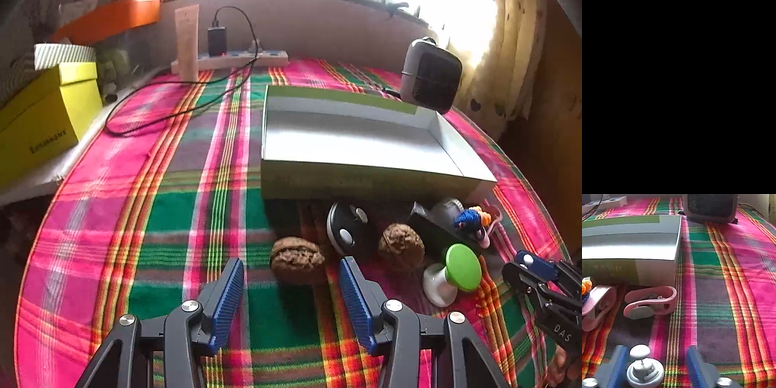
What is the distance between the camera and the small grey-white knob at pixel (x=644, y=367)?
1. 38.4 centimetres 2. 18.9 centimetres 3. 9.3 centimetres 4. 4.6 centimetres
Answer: 3
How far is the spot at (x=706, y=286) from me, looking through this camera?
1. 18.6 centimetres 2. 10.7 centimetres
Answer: 1
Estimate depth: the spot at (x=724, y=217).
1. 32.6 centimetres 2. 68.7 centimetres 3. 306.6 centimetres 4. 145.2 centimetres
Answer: 1
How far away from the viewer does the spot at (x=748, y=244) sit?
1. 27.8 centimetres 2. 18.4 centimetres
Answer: 1
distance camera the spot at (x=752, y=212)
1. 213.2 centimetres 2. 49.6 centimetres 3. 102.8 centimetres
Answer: 2
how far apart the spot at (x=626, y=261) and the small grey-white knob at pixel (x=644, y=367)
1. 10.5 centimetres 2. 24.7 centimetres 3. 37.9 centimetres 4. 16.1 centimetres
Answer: 1
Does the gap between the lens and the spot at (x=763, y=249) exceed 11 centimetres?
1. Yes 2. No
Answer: 1
